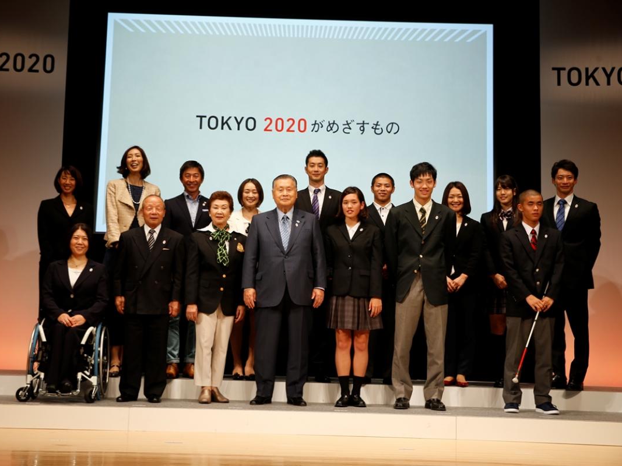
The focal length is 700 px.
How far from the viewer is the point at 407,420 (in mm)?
4185

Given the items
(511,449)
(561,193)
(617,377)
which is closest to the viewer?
(511,449)

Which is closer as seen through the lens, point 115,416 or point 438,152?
point 115,416

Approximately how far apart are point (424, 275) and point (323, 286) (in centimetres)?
65

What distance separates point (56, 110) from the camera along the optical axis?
241 inches

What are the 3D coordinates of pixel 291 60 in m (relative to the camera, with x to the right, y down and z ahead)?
(-0.17, -1.44, 5.87)

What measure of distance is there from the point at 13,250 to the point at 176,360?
84.7 inches

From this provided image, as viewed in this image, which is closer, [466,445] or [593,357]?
[466,445]

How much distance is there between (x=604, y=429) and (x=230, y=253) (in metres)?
2.53

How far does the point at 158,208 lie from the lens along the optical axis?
4616mm

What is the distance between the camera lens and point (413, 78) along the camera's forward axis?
5832 millimetres

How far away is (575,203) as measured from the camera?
4903 mm

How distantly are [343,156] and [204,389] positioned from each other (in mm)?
2269

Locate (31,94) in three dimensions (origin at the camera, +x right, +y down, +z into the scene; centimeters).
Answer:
(-247, -122, 614)

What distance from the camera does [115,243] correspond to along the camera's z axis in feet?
16.1

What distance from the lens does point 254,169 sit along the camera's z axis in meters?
5.73

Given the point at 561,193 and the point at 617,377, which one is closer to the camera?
the point at 561,193

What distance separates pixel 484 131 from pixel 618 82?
144cm

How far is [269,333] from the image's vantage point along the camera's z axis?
4.51 metres

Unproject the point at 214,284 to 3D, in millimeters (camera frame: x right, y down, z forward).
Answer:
(-630, 338, 4585)

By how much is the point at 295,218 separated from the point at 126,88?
2.12 metres

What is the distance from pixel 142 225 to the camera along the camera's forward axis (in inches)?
188

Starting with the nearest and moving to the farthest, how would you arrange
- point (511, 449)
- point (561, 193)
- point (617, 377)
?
point (511, 449) → point (561, 193) → point (617, 377)
